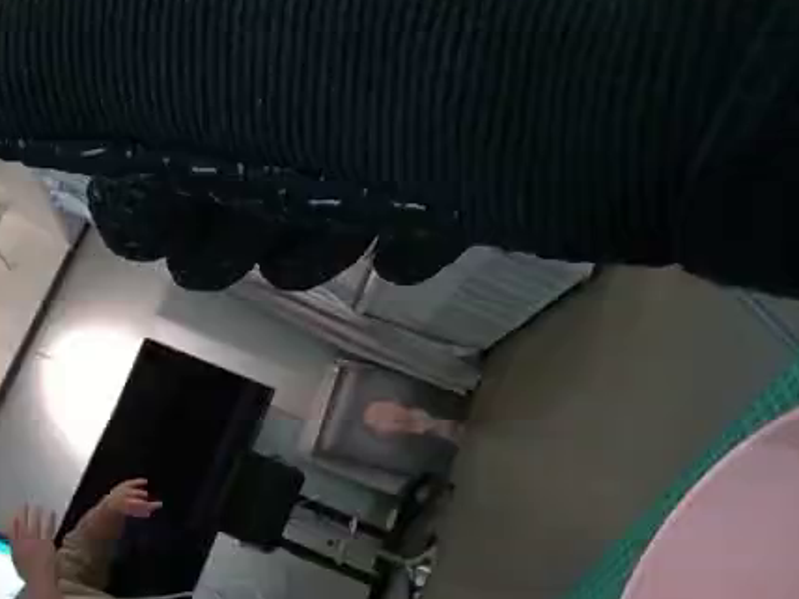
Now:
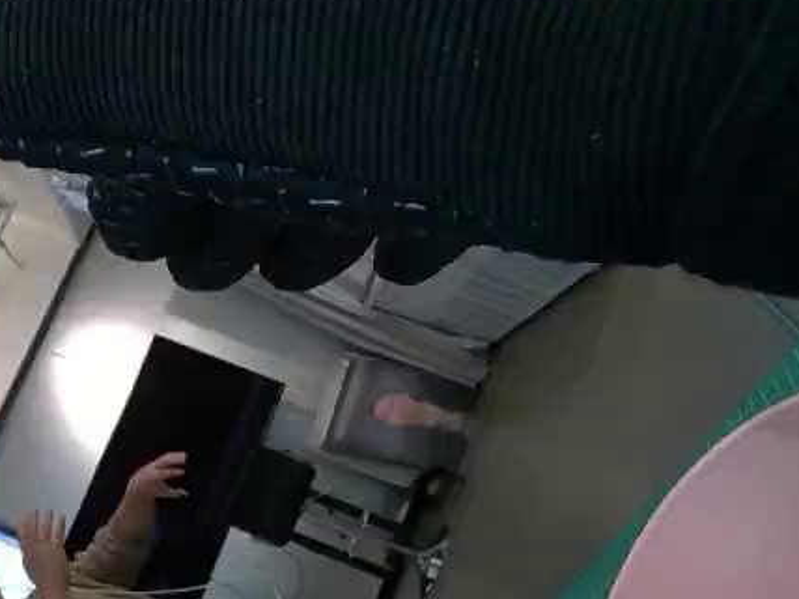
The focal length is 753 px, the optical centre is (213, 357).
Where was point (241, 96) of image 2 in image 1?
moved
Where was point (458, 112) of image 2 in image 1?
on the gripper
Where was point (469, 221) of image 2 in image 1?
on the gripper
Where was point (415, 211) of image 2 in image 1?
on the gripper
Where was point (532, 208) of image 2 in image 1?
on the gripper
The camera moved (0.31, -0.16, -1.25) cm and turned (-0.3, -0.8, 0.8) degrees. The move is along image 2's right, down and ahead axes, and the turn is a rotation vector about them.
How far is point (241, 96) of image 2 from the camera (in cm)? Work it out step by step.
Same point in image 1: it moved, so can't triangulate
Depth by eye ≈ 7.5 cm
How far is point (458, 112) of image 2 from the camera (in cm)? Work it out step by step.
Same point in image 1: it moves with the camera, so can't triangulate
Depth by eye ≈ 6.9 cm
